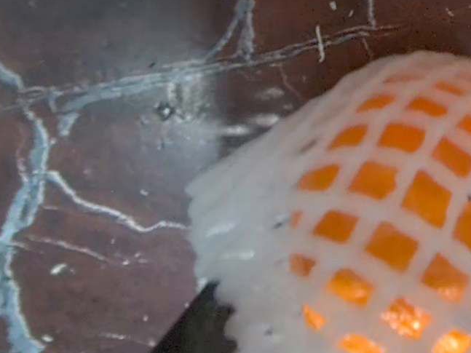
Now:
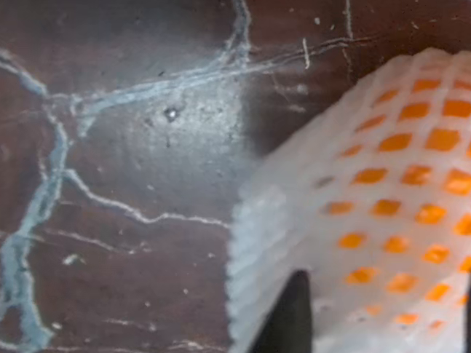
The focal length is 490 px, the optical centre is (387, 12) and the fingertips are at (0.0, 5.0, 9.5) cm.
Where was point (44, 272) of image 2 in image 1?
[30, 282]
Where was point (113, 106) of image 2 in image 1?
[98, 101]
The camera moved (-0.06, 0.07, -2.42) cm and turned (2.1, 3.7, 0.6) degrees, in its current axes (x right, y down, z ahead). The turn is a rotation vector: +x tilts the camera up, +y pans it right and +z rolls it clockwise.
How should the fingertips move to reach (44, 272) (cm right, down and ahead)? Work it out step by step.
Match in image 1: (30, 282)
Lens distortion: small
Corrected for the turn = (30, 282) rotated by (-2.1, -3.7, -0.6) degrees = (-27, 325)
Parallax in x = -27 - 44 = -71 px
Pixels from centre = -27 - 387 = -414 px
Depth = (focal length * move right - pixels from centre * move ahead) / parallax = (490 * (-0.06) - (-414) * (-2.42)) / (-71) = (-29.4 - 1001.88) / (-71) = -1031.28 / (-71) = 14.5 cm
Right of the camera: about -10.2 cm
Down from the camera: about 7.2 cm
From the fingertips = (right, down, depth) - fingertips = (-10.2, 7.2, 14.5) - (0.0, 5.0, 9.5) = (-10.2, 2.2, 5.0) cm
Would closing now pinch that exact spot? no
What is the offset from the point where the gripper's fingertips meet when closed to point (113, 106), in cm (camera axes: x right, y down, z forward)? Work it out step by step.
Match in image 1: (98, 101)
Lens distortion: small
Corrected for the turn = (98, 101) rotated by (-2.1, -3.7, -0.6) degrees = (52, 127)
Parallax in x = 52 - 113 = -61 px
Pixels from centre = 52 - 387 = -335 px
Depth = (focal length * move right - pixels from centre * move ahead) / parallax = (490 * (-0.06) - (-335) * (-2.42)) / (-61) = (-29.4 - 810.7) / (-61) = -840.1 / (-61) = 13.8 cm
Right of the camera: about -7.8 cm
Down from the camera: about 2.5 cm
From the fingertips = (right, down, depth) - fingertips = (-7.8, 2.5, 13.8) - (0.0, 5.0, 9.5) = (-7.8, -2.5, 4.3) cm
Would closing now pinch that exact spot? no
